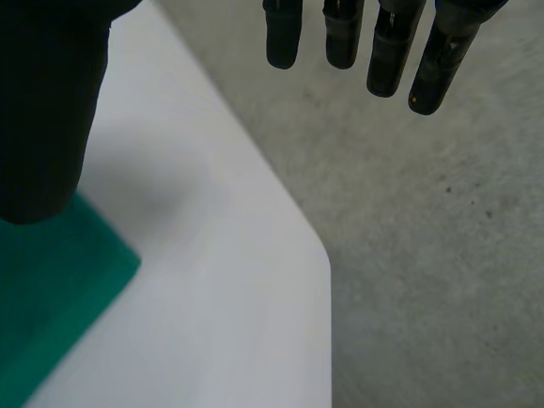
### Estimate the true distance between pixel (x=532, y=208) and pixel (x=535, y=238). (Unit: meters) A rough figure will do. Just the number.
0.05

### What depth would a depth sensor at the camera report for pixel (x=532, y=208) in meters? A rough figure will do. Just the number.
0.54

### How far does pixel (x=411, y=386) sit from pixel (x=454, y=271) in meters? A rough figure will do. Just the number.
0.28

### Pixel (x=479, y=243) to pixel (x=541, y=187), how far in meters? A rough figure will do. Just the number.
0.12

